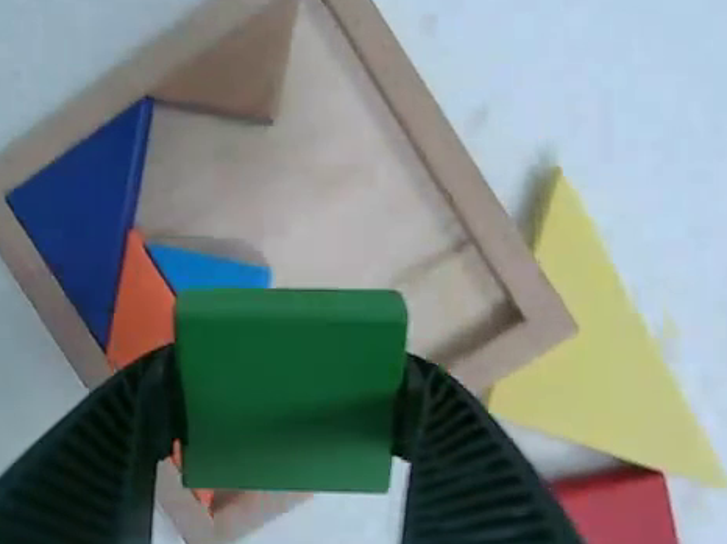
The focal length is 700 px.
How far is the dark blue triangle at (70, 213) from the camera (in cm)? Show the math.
True span ~ 3.5 cm
Opposite edges: (7, 201), (133, 226)
Apparent span = sqrt((133 - 7)**2 + (226 - 201)**2) = 128 px
Distance from the camera = focal length * true span / apparent span = 700 * 3.5 / 128 = 19.1 cm
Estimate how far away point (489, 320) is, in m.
0.192
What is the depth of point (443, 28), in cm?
18.6
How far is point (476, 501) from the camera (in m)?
0.091
